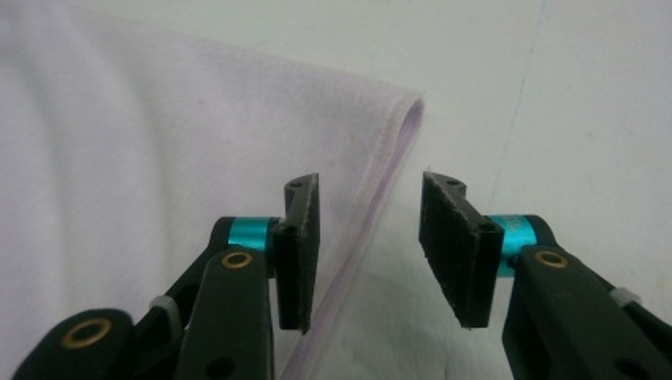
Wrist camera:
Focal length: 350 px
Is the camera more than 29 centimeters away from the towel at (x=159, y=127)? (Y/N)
N
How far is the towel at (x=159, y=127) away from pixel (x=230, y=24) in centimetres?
About 8.3 centimeters
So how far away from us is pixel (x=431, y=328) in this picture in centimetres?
About 11.0 centimeters
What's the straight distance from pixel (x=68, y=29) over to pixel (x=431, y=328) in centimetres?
About 28.1 centimeters
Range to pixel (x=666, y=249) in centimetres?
About 11.4 centimeters
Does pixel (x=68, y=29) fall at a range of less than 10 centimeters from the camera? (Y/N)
N
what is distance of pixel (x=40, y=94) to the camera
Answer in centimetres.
About 19.3 centimeters
